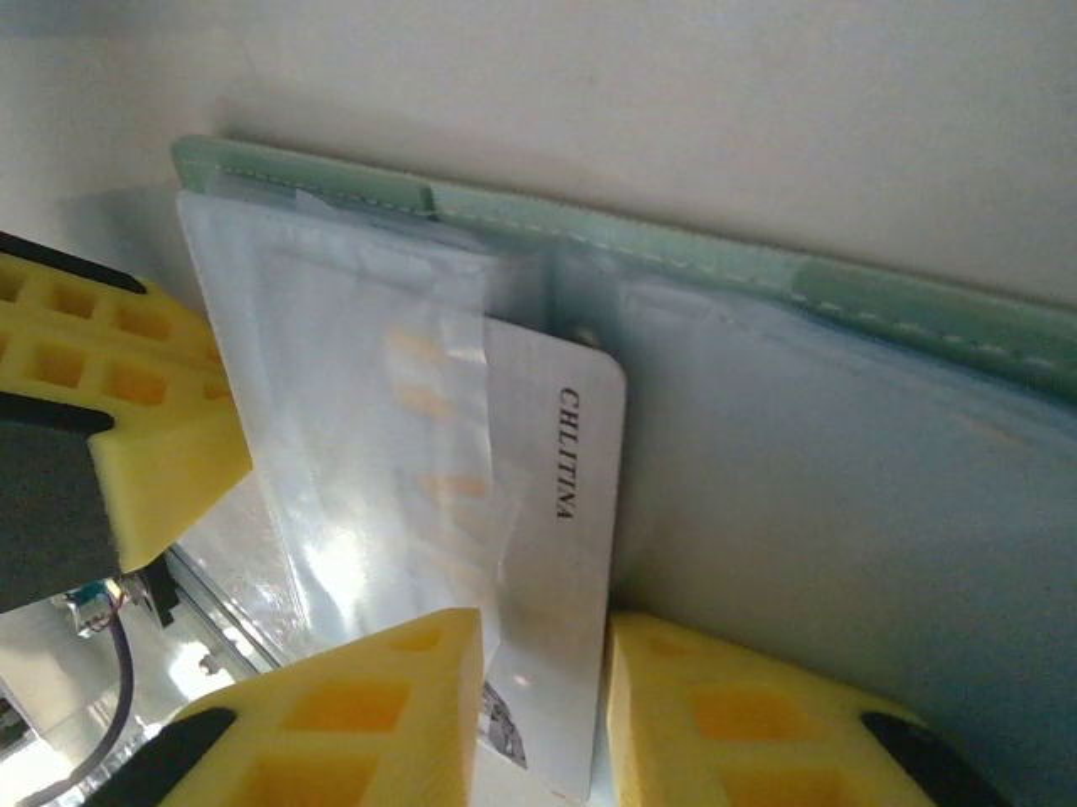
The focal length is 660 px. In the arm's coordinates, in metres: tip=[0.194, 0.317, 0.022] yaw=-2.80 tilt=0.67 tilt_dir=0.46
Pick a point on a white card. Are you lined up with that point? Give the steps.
White card: at (547, 488)
Spot straight below the gripper: (547, 636)
Offset right in the picture ≈ 0.000 m
Offset up in the picture ≈ 0.026 m
Picture right, in the arm's axes = (cos(yaw), sin(yaw)) = (cos(-2.80), sin(-2.80)) = (-0.942, -0.335)
Picture up, in the arm's axes = (-sin(yaw), cos(yaw)) = (0.335, -0.942)
Move = offset right · picture right + offset up · picture up = 0.000 · (-0.942, -0.335) + 0.026 · (0.335, -0.942) = (0.009, -0.024) m
Target = tip + move = (0.194, 0.317) + (0.009, -0.024) = (0.203, 0.293) m
Length of the move = √(0.009² + (-0.024)²) = 0.026 m
Lined up (within 0.02 m)? 0.026 ≥ 0.02, so no
